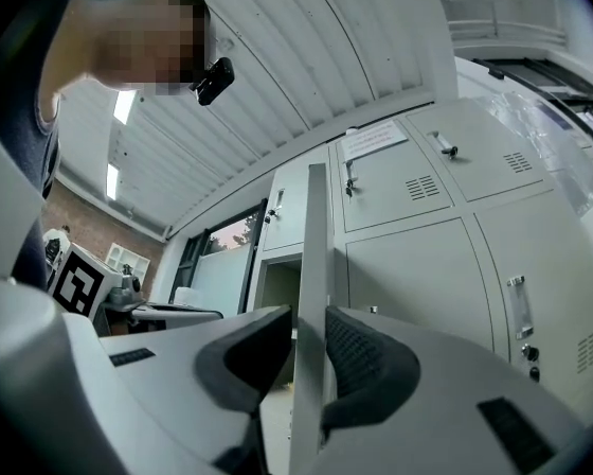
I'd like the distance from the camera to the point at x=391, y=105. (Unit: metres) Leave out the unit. 0.992
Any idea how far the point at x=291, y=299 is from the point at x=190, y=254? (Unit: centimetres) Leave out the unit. 338.1
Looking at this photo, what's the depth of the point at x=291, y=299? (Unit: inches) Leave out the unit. 24.2
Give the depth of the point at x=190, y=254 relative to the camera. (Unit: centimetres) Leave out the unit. 313.8
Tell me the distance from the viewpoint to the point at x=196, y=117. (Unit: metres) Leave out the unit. 1.371
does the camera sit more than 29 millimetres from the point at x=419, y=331 yes
